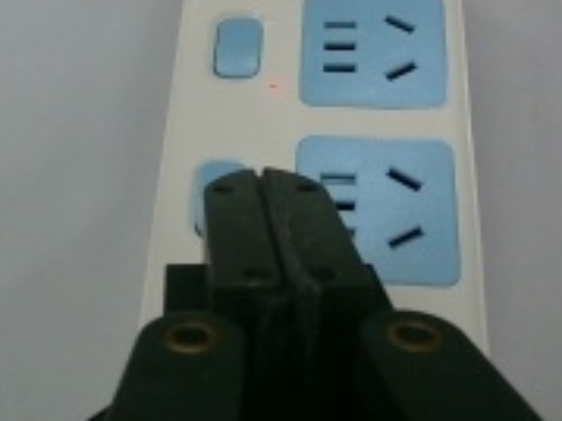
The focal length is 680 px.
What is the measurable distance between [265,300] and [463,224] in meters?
0.08

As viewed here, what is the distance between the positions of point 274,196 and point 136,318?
0.09m

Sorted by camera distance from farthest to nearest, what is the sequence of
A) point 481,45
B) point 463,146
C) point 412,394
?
point 481,45 > point 463,146 > point 412,394

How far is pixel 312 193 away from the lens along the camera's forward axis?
0.337ft

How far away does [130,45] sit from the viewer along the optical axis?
208mm

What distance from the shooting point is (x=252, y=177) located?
0.11m

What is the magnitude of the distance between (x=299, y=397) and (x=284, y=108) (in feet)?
0.32

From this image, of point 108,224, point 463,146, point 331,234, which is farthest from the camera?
point 108,224

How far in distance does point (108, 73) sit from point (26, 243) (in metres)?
0.06

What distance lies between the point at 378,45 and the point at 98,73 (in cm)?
8.7

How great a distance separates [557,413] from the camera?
16.4cm

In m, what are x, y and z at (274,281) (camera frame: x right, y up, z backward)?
(-0.001, -0.008, -0.080)

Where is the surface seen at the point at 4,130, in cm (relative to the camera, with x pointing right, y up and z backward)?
(-8.3, 2.4, -19.5)

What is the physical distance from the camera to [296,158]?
15.8cm

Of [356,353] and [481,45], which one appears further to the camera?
[481,45]

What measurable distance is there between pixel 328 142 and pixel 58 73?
9.6 centimetres

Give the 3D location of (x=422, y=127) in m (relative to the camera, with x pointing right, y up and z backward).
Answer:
(0.032, 0.019, -0.160)

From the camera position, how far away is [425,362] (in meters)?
0.07

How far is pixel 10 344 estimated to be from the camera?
0.17 meters

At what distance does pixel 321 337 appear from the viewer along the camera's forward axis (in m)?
0.08

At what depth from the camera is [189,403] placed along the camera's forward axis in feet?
0.20

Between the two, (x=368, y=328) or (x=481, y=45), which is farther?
(x=481, y=45)

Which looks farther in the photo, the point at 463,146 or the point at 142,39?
the point at 142,39
